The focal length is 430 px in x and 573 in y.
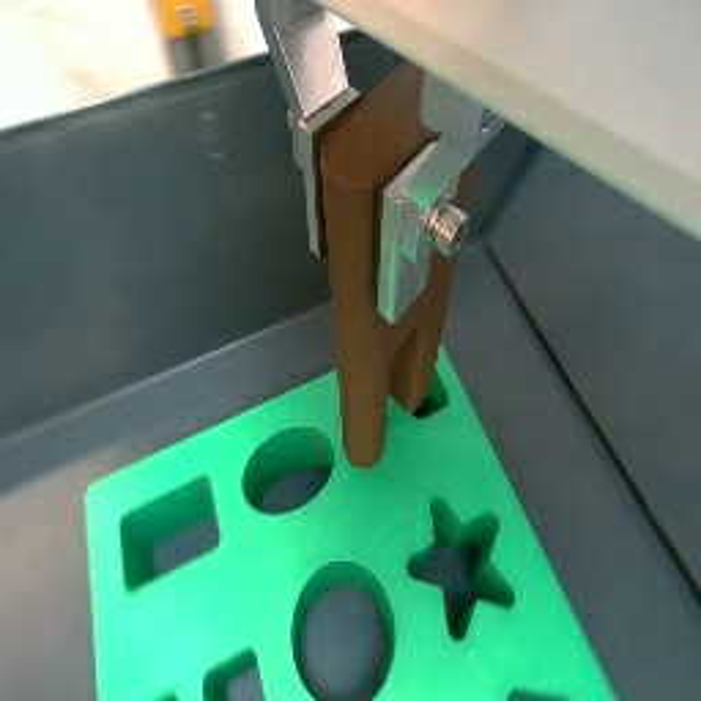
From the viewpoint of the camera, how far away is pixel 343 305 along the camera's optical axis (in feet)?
0.478

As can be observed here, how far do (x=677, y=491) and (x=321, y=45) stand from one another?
0.302 metres

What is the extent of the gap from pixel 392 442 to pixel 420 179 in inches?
6.63

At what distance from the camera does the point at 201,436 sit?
0.856 ft

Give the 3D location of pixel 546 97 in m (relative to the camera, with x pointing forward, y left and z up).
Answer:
(0.069, -0.033, 0.031)

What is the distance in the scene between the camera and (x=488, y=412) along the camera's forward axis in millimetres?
323

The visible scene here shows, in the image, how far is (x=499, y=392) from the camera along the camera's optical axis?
331 millimetres

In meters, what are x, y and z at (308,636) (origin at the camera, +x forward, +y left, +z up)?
(0.257, 0.021, -0.130)

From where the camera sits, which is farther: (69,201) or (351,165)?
(69,201)

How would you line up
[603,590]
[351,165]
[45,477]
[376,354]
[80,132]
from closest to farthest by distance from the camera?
[351,165]
[376,354]
[80,132]
[603,590]
[45,477]

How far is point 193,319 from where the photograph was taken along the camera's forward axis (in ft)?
1.068

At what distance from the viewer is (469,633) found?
0.215 m

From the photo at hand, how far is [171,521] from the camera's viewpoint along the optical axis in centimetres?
27.0

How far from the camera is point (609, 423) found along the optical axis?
0.305m

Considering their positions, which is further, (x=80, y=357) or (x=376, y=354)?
(x=80, y=357)

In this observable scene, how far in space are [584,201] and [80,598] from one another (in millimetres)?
413

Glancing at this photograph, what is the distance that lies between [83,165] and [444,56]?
0.243m

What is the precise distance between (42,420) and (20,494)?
4.2 centimetres

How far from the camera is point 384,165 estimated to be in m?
0.114

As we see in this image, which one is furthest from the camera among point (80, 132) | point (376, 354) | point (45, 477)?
point (45, 477)

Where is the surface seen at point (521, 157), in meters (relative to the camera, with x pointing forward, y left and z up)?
(0.364, -0.153, 0.124)

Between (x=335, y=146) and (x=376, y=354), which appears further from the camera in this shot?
(x=376, y=354)

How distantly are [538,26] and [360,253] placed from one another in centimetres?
6.9
